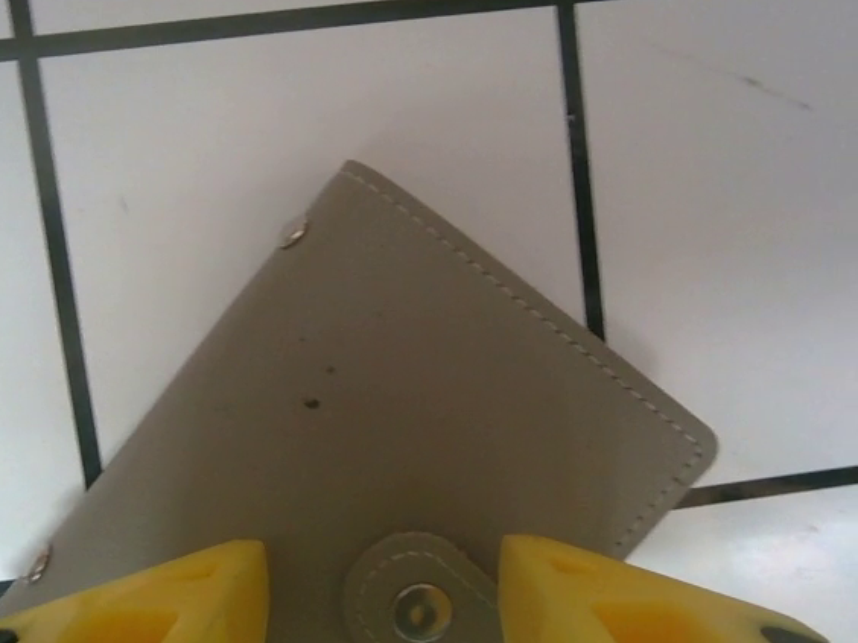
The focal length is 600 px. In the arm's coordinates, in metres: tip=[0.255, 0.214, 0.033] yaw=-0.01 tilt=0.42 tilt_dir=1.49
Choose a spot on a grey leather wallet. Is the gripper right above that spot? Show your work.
Grey leather wallet: at (387, 388)
Where the gripper would land: (383, 560)
Gap right in the image ≈ 0.001 m
Gap up in the image ≈ 0.028 m
Image right, in the arm's axes = (cos(yaw), sin(yaw)) = (cos(-0.01), sin(-0.01)) = (1.000, -0.010)
Image up, in the arm's axes = (-sin(yaw), cos(yaw)) = (0.010, 1.000)
Move = gap right * image right + gap up * image up = 0.001 * (1.000, -0.010) + 0.028 * (0.010, 1.000) = (0.001, 0.028) m
New position = tip + move = (0.255, 0.214) + (0.001, 0.028) = (0.256, 0.242) m
Length of the move = sqrt(0.001^2 + 0.028^2) = 0.028 m
Lined up (within 0.02 m)? 0.028 >= 0.02, so no
